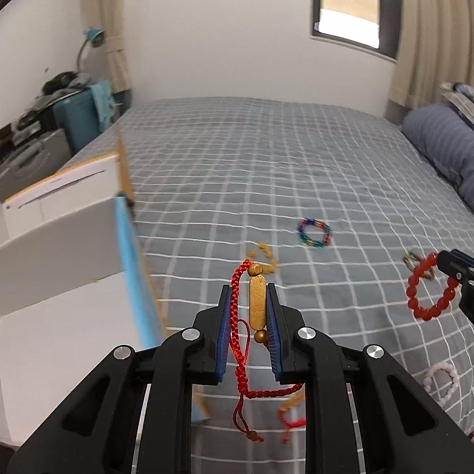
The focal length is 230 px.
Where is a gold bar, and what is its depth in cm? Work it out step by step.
Pixel: (258, 282)
Edges: (257, 275), (257, 330)
Apparent span = 330 − 275 = 55 px
Real span ≈ 2.8 cm
Depth = focal length × real span ÷ apparent span = 230 × 2.8 ÷ 55 = 11.7 cm
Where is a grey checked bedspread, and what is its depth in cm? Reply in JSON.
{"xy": [227, 175], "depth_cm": 50.9}
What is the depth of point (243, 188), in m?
0.46
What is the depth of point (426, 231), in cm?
38.3
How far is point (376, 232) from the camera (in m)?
0.37
